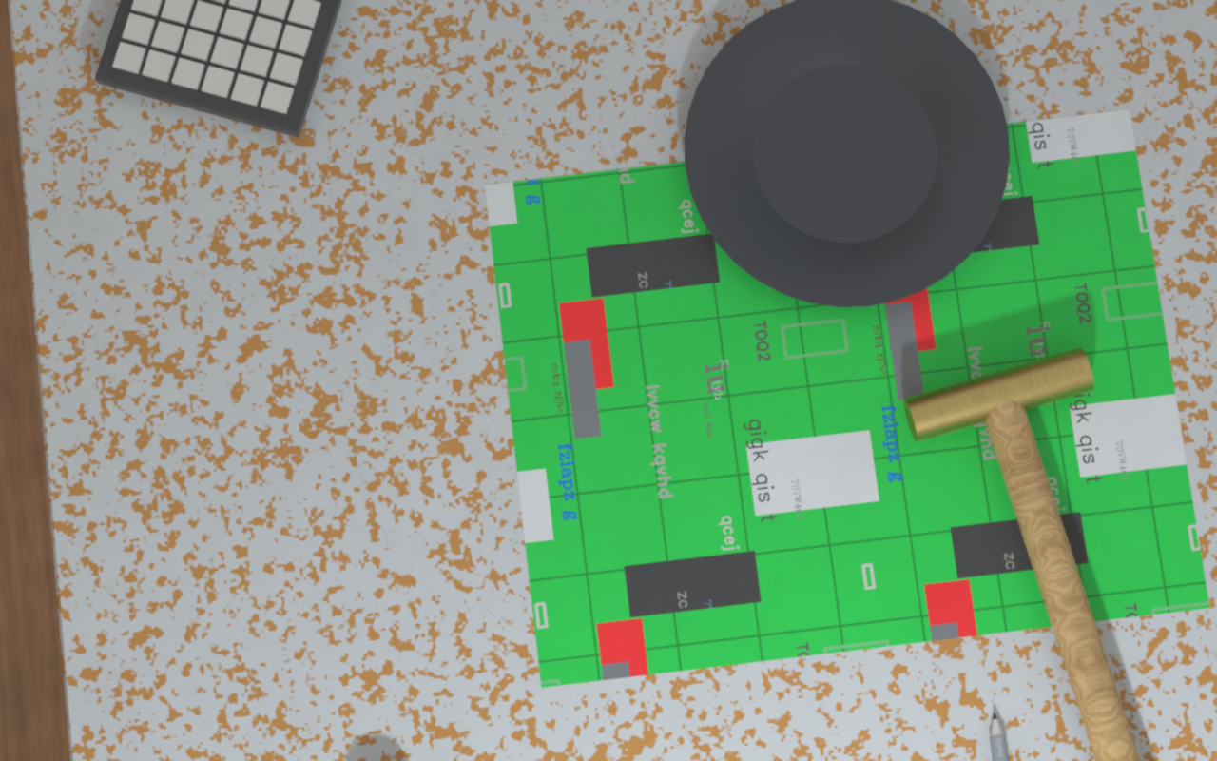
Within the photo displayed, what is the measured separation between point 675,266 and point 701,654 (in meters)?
0.236

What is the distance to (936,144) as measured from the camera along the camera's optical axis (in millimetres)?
1626

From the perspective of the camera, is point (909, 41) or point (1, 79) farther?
point (1, 79)

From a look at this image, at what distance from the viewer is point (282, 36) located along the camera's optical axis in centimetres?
163.1

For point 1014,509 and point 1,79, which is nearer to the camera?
point 1014,509

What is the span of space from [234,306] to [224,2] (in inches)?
7.44

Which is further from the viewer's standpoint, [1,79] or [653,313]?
[1,79]

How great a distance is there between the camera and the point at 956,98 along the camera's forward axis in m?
1.624

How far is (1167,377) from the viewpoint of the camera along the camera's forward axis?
1.601 meters

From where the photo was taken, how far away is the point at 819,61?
163.5 cm

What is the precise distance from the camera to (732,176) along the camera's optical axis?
1.618 metres

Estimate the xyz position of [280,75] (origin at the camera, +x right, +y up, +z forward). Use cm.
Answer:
(-20.1, 18.6, 162.6)

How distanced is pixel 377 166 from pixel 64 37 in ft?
0.699

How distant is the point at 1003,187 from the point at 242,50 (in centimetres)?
47.2

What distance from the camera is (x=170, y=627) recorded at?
5.184 ft

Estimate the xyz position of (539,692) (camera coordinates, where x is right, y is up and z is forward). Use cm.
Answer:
(-4.1, -18.4, 157.1)

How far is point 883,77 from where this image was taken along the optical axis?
5.362 ft
